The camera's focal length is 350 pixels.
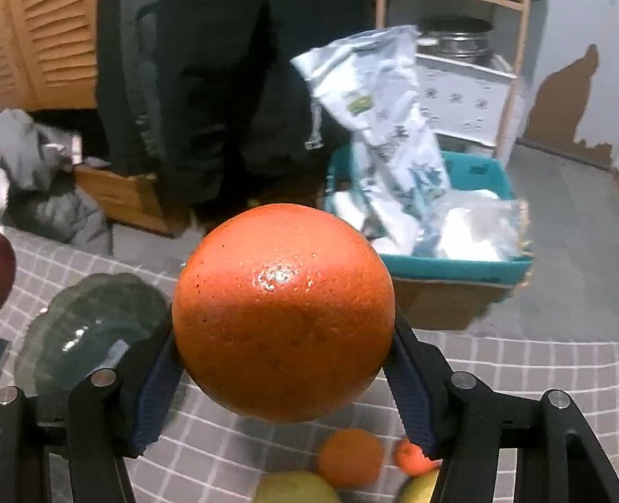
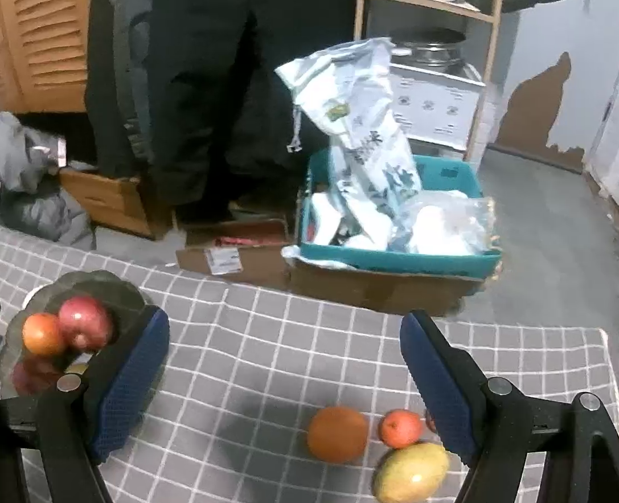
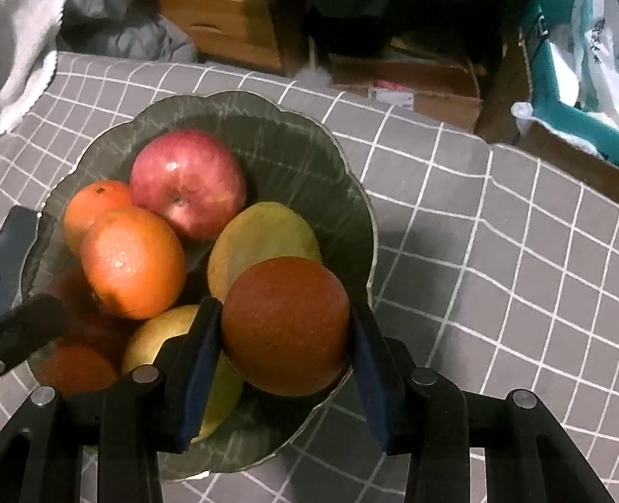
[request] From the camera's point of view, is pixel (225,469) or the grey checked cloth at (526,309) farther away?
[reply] grey checked cloth at (526,309)
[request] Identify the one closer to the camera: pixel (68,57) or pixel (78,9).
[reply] pixel (68,57)
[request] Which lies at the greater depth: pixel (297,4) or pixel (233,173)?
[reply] pixel (297,4)
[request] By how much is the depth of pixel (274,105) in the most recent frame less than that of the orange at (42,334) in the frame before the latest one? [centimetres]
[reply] 12.5
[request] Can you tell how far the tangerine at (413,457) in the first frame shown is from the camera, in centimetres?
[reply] 28.4
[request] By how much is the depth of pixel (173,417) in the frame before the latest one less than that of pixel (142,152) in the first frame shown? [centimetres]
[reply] 29.8
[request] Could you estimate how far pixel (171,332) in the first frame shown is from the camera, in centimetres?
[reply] 9.4
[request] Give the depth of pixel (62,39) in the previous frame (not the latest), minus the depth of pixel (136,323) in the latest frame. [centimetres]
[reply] 35.8
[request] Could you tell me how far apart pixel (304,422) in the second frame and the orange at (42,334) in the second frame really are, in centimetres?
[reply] 33.3
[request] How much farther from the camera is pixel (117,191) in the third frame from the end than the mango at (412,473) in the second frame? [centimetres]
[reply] 60.0
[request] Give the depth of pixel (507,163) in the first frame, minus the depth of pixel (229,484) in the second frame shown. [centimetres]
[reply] 100.3
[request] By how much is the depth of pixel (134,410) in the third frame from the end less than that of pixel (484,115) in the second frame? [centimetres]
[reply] 90.8
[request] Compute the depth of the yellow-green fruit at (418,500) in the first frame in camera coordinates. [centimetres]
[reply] 24.3
